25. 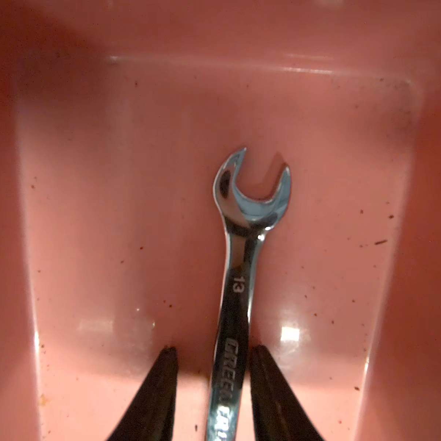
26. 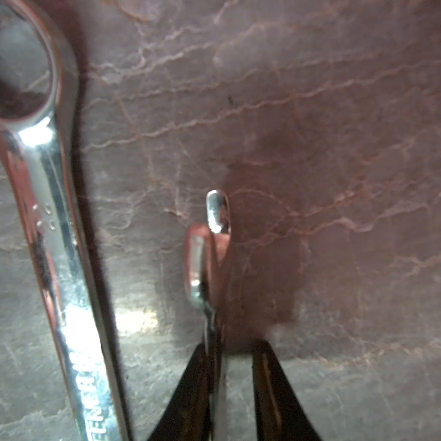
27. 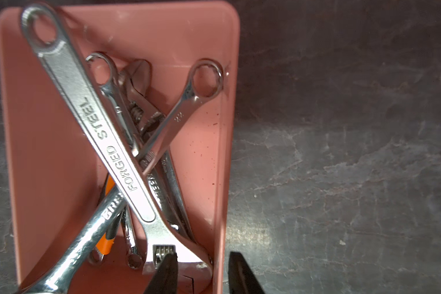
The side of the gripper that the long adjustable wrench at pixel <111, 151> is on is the left.
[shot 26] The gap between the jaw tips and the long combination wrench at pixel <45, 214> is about 8.1 cm.
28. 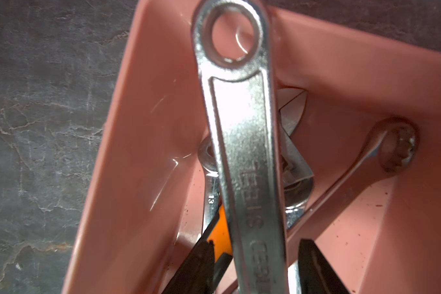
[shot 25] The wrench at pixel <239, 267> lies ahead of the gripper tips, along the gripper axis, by 1.0 cm.
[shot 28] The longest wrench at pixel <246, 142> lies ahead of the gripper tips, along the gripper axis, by 0.7 cm.
